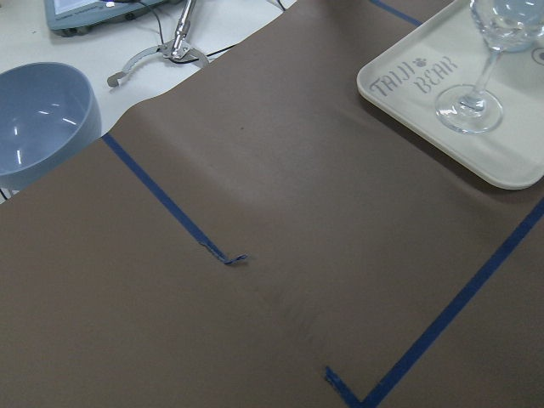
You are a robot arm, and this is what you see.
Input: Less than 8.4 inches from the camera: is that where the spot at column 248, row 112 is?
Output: no
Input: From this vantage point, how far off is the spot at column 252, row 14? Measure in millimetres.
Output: About 673 millimetres from the camera.
